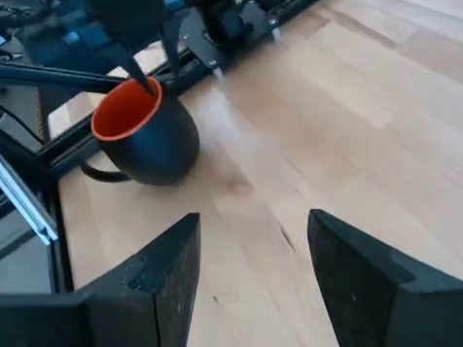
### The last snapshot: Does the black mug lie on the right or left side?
Left

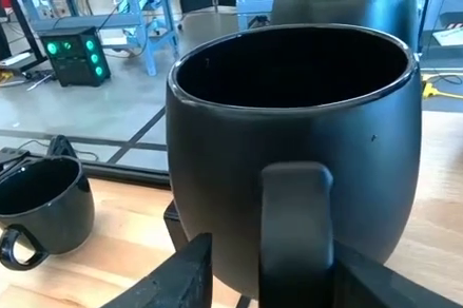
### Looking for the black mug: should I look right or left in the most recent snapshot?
Left

